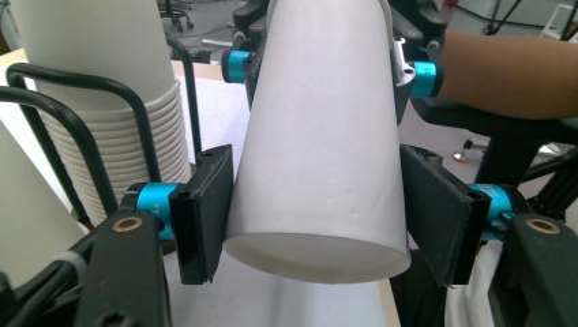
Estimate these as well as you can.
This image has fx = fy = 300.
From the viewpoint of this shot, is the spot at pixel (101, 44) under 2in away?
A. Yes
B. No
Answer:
B
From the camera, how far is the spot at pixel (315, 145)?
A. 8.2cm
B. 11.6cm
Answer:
A
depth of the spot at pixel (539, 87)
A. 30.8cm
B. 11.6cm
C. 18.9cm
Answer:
A
